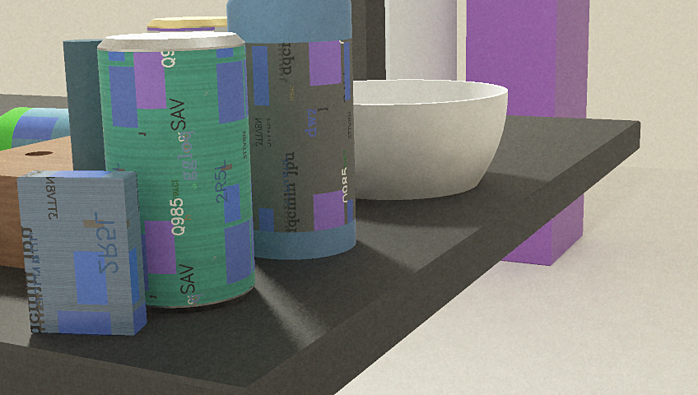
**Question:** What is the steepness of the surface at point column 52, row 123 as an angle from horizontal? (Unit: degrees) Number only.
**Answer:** 44

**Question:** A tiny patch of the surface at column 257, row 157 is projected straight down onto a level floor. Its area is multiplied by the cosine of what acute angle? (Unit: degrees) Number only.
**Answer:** 90

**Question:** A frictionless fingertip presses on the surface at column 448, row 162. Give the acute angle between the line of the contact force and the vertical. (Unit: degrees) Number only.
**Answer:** 69

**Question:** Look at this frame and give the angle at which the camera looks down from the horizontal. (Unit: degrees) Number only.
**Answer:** 12

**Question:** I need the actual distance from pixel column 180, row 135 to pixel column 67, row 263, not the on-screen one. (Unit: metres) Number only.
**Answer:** 0.072

